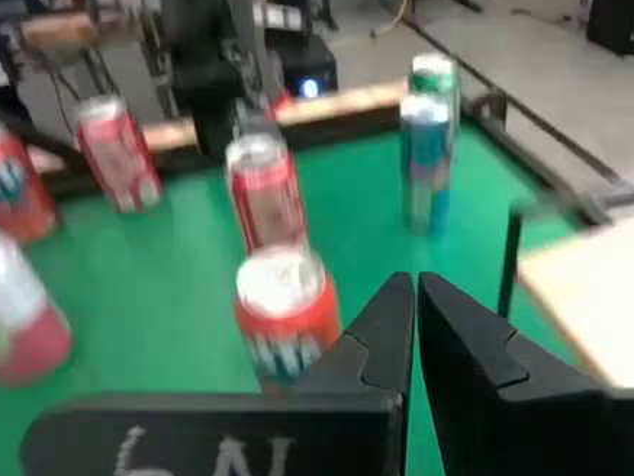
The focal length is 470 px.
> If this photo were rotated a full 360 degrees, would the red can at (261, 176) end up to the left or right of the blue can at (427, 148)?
left
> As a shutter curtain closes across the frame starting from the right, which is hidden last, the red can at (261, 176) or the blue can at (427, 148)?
the red can
